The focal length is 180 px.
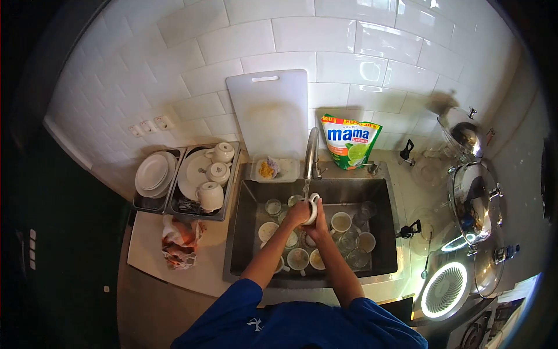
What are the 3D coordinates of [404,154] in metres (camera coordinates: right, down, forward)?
(0.485, -0.097, 0.580)

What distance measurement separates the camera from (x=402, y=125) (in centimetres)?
53.6

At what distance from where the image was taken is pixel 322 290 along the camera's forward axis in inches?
17.95

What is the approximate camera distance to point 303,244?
735 mm

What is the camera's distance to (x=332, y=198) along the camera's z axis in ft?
3.156

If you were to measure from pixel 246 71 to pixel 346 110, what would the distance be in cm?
33.1

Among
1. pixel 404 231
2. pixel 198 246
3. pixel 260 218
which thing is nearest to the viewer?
pixel 404 231

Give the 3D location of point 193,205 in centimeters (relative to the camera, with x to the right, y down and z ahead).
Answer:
(-33.2, 9.8, 61.0)

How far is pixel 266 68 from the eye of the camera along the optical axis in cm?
41.6

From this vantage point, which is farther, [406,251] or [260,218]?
[260,218]

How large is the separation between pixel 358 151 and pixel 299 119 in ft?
0.727

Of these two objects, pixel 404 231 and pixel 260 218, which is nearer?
pixel 404 231

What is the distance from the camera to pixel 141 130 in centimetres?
61.4

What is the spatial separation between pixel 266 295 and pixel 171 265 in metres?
0.371

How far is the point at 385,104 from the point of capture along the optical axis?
474 mm

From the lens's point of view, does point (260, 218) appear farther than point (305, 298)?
Yes

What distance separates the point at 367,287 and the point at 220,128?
758 mm

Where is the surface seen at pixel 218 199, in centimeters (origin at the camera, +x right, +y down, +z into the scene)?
(-20.6, 6.7, 55.5)

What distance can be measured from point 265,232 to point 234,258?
172mm

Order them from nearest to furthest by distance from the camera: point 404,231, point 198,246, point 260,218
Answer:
point 404,231, point 198,246, point 260,218

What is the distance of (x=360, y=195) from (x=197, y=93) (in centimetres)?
79.6

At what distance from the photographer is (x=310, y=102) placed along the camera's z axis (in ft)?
1.654

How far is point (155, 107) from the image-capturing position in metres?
0.514
